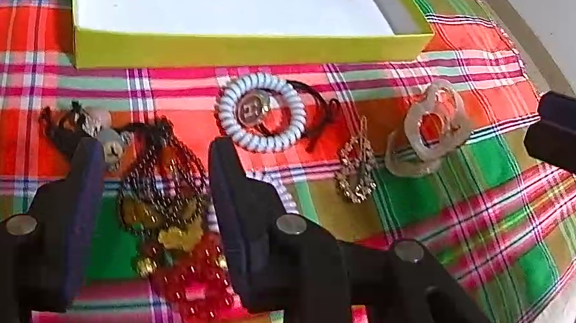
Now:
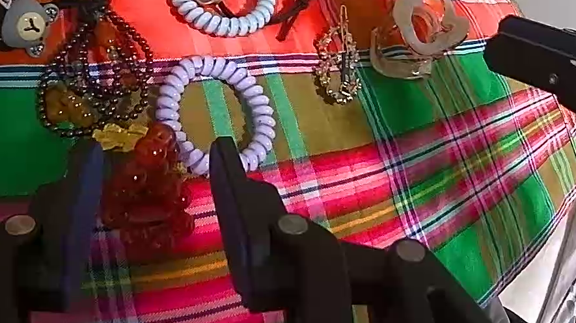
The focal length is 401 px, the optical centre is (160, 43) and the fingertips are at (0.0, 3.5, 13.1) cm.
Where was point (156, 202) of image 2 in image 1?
[205, 284]
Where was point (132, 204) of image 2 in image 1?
[187, 286]
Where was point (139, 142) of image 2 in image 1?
[196, 245]
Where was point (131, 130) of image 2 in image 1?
[189, 233]
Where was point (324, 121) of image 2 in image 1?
[341, 218]
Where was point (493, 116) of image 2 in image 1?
[499, 197]
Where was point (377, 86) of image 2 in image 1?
[389, 184]
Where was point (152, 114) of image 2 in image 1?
[204, 218]
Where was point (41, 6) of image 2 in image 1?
[117, 133]
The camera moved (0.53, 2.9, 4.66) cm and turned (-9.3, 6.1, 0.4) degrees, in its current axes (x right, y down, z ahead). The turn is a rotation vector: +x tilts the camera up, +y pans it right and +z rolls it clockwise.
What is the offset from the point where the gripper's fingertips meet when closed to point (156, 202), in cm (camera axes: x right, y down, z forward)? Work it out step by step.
Same point in image 1: (205, 284)
Lens distortion: too large to triangulate
Depth by eye: about 12.5 cm
Right of the camera: about -0.1 cm
Down from the camera: about 5.2 cm
From the fingertips = (right, down, depth) - fingertips = (-0.1, 5.2, 12.5) - (0.0, 3.5, 13.1) = (-0.1, 1.7, -0.6) cm
Would the fingertips close on that exact spot? maybe
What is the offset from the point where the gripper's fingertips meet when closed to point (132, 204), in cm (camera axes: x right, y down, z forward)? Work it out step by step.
Same point in image 1: (187, 286)
Lens distortion: too large to triangulate
Depth by eye: about 12.3 cm
Right of the camera: about -0.9 cm
Down from the camera: about 5.2 cm
From the fingertips = (right, down, depth) - fingertips = (-0.9, 5.2, 12.3) - (0.0, 3.5, 13.1) = (-0.9, 1.7, -0.8) cm
Would the fingertips close on that exact spot? maybe
